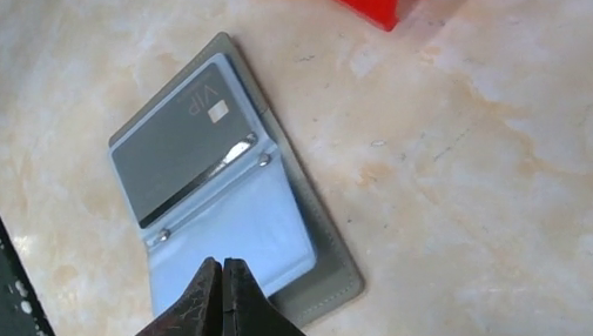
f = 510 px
Prompt: How far away from the viewer does pixel (x=194, y=130) sit? Reply in plain English.
Response: 26.6 cm from the camera.

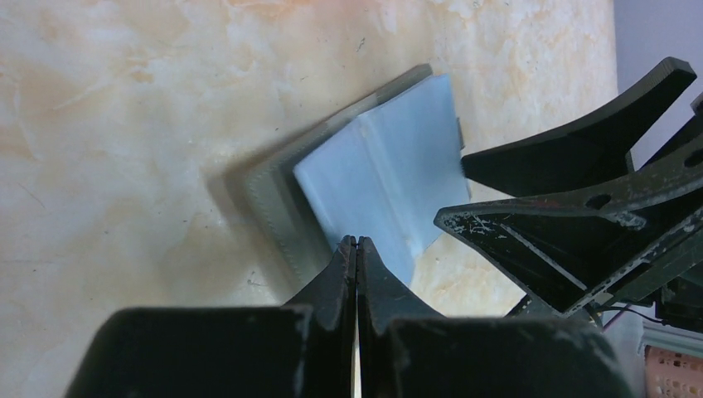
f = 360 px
Prompt: How far away from the viewer does pixel (x=58, y=179) sit? Reply in plain English.
Response: 11.2 cm from the camera.

